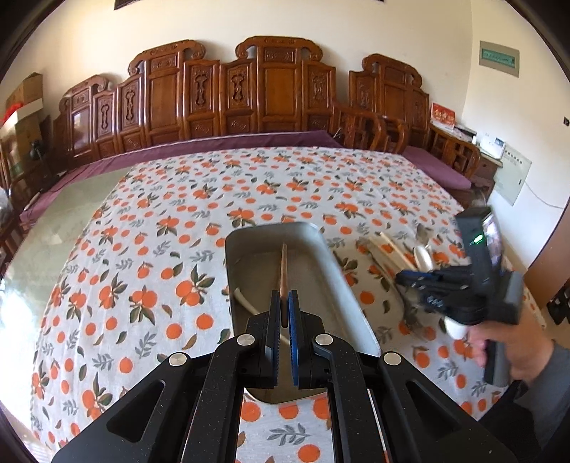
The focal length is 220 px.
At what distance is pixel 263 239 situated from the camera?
30.2 centimetres

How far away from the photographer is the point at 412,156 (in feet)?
3.388

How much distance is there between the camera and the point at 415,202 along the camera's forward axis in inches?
18.62

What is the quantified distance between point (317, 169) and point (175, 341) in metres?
0.509

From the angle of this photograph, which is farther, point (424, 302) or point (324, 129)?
point (324, 129)

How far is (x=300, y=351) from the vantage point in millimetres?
75

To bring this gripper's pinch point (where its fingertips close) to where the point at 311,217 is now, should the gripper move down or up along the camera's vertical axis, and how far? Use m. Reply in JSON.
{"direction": "up", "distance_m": 0.080}

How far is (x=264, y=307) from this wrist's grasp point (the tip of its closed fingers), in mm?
135

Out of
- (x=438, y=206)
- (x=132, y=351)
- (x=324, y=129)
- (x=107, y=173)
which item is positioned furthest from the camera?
(x=324, y=129)

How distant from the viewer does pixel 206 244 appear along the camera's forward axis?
33.1cm

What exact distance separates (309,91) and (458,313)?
1.362 metres

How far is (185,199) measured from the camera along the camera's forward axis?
16.70 inches

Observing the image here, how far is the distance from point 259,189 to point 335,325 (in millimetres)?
326

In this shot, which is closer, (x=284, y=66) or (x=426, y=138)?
(x=284, y=66)

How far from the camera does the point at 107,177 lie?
531 millimetres

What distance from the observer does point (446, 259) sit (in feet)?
1.078

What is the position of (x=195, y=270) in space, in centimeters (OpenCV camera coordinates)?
(-12.7, 4.0, 29.1)

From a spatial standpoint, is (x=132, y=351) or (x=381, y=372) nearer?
(x=381, y=372)

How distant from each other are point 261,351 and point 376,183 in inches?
21.34

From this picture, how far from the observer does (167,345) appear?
0.207 metres

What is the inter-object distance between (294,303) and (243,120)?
4.244ft

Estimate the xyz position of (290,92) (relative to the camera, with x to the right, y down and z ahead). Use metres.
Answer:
(0.037, -0.892, 1.087)

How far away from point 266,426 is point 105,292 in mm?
286

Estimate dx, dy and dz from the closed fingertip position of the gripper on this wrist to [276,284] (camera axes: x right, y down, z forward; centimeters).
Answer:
(-1.0, 2.0, 15.1)

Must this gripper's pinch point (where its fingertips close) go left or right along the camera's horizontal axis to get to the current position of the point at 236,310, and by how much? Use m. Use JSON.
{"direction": "left", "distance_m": 0.056}

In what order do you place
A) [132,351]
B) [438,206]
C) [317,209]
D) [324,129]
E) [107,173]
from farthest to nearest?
[324,129] → [107,173] → [438,206] → [317,209] → [132,351]

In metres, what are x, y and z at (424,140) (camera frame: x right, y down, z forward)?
(1.069, -0.782, 1.299)
